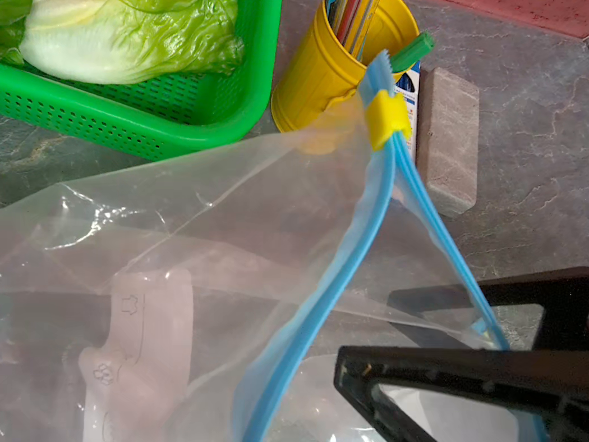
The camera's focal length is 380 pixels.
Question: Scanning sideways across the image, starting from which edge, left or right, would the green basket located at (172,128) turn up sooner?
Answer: left

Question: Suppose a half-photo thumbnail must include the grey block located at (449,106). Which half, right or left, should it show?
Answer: right

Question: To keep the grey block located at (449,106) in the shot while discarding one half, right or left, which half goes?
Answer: left

